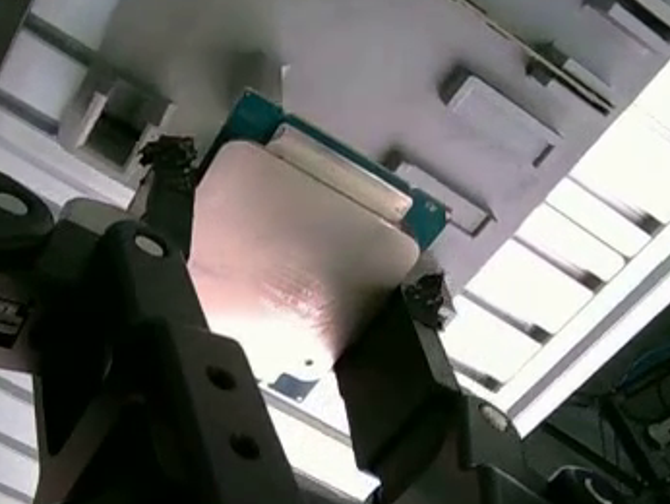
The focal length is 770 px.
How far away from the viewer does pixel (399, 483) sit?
around 12.5 cm

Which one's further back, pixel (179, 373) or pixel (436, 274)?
pixel (436, 274)

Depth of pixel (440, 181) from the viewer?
around 38.6 cm

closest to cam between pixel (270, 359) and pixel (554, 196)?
pixel (270, 359)

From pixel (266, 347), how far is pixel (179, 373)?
around 7.7 cm

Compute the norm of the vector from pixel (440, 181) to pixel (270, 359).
around 24.3 cm

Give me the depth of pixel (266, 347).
around 15.8 cm

